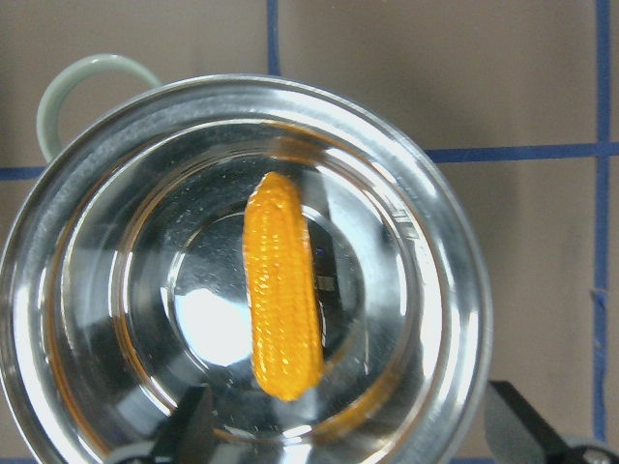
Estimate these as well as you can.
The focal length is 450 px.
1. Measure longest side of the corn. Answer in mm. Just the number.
134
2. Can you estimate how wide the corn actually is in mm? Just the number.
37
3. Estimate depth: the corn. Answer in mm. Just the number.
252
